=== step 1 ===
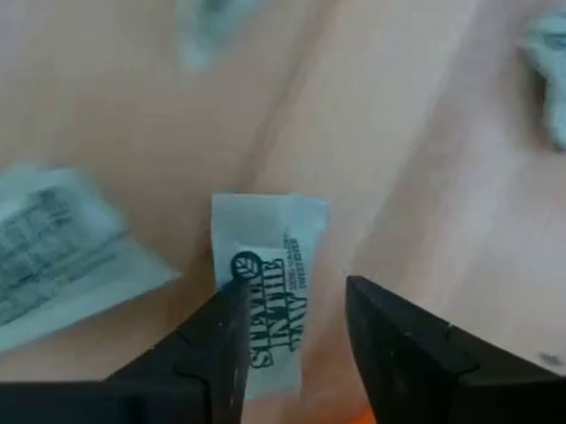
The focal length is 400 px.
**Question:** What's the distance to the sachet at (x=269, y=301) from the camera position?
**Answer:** 0.105 m.

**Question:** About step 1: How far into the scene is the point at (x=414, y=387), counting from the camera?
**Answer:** 0.071 m.

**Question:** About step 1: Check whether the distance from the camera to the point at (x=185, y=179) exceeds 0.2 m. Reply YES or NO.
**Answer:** NO.

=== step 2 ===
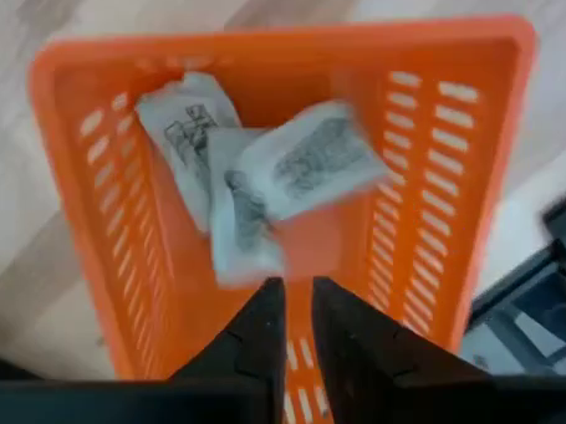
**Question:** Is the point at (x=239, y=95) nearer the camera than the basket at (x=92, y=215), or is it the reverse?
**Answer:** The basket at (x=92, y=215).

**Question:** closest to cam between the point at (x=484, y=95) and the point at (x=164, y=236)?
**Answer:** The point at (x=484, y=95).

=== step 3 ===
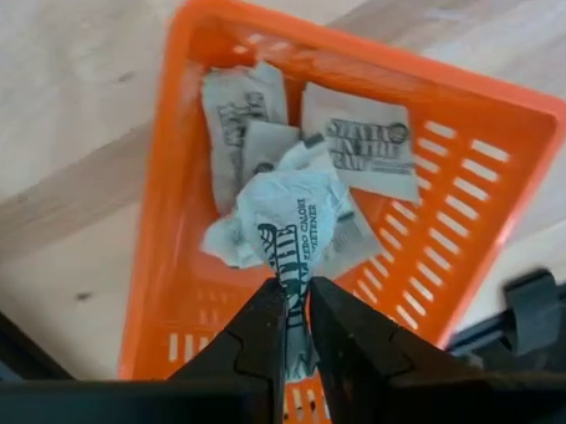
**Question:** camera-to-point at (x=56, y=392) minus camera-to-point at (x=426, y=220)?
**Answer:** -0.124 m.

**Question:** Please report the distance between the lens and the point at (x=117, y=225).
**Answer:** 0.160 m.

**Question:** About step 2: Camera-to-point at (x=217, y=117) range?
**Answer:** 0.139 m.

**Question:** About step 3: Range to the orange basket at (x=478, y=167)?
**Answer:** 0.139 m.

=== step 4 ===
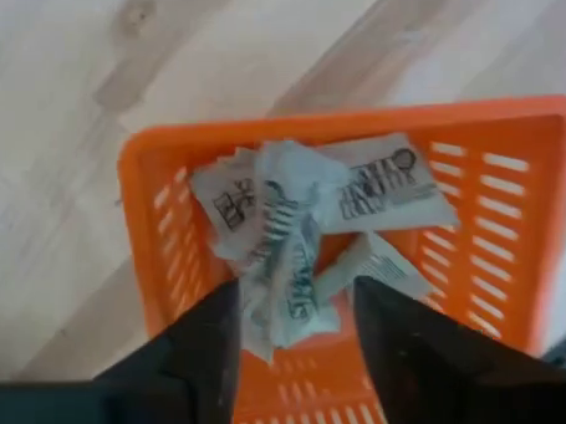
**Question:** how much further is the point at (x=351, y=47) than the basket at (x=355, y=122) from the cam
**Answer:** 0.050 m.

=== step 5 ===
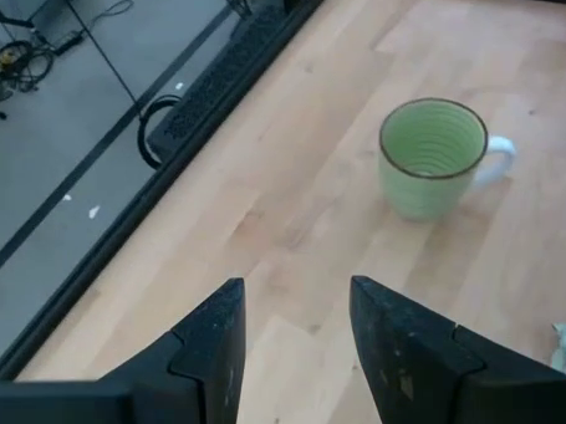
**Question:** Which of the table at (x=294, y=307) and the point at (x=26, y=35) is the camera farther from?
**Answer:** The point at (x=26, y=35).

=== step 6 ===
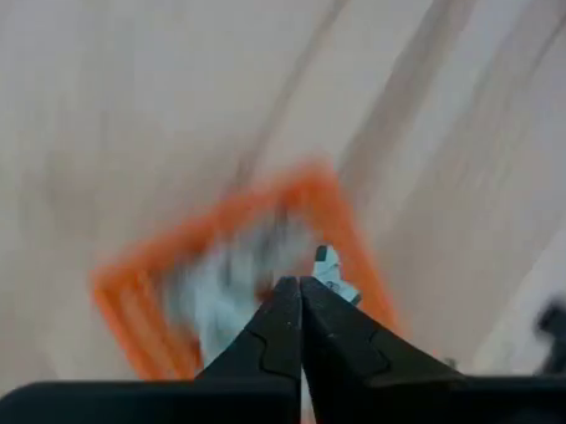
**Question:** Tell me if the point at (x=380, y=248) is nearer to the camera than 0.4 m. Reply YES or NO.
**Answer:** YES.

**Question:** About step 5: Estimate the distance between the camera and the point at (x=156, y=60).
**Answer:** 2.149 m.

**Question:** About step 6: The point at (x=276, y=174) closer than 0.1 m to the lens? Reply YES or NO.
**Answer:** NO.

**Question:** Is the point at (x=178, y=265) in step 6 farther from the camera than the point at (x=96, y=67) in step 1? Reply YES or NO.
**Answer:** YES.

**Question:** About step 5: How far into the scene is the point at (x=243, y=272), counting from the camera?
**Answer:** 0.436 m.

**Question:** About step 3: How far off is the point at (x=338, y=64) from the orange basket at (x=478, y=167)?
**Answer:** 0.062 m.

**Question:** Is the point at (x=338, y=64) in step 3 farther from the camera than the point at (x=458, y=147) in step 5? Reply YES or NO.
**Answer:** NO.

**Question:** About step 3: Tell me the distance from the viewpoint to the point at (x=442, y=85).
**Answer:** 0.107 m.

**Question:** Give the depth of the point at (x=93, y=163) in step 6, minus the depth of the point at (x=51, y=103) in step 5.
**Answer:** -1.918 m.

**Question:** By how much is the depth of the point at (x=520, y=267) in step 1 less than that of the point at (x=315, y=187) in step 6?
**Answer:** 0.081 m.

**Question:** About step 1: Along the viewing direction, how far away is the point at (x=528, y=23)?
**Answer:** 0.125 m.

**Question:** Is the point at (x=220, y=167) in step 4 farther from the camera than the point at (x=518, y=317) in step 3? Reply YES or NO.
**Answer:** NO.

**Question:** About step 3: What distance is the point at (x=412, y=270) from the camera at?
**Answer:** 0.161 m.

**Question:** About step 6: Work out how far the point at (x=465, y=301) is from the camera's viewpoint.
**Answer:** 0.252 m.

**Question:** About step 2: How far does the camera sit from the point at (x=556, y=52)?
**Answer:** 0.163 m.

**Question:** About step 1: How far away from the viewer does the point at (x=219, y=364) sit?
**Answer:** 0.065 m.

